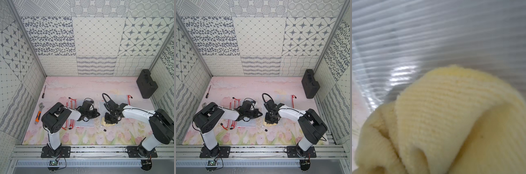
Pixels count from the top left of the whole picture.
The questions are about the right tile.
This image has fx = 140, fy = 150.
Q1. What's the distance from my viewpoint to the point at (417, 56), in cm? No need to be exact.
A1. It's 8 centimetres away.

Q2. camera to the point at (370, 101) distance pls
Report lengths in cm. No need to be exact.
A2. About 10 centimetres from the camera.

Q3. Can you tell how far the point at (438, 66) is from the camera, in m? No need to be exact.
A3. 0.08 metres or so.

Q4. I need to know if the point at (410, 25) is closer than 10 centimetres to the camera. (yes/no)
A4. yes

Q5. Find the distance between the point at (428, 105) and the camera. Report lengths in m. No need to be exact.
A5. Approximately 0.06 metres.

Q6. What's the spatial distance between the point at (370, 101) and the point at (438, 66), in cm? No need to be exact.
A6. Estimated: 6 centimetres.

